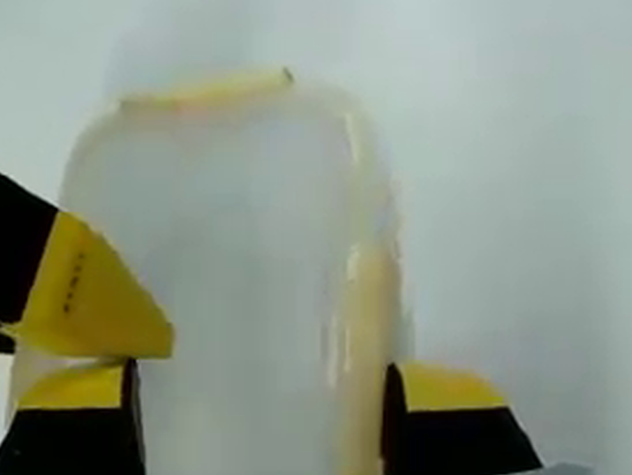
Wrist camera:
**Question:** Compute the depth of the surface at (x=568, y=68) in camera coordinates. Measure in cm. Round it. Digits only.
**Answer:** 19

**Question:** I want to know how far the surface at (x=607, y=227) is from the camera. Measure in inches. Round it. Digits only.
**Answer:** 7

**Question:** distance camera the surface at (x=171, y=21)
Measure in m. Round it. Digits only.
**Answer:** 0.27

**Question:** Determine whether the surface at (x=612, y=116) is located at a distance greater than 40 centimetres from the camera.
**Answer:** No

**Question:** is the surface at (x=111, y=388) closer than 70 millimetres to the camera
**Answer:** No

